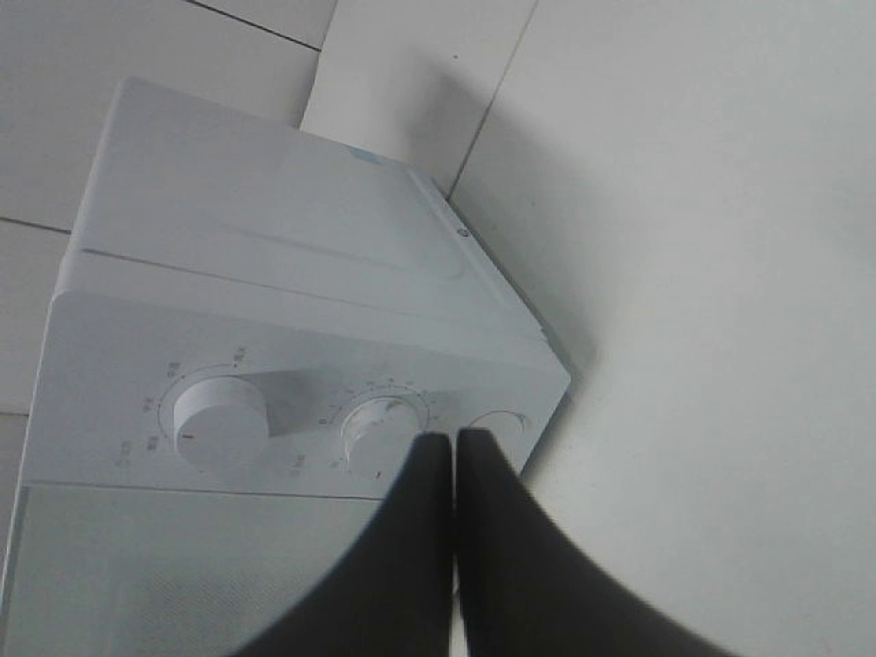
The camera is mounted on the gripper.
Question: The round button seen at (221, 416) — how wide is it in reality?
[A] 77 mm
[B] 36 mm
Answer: [B] 36 mm

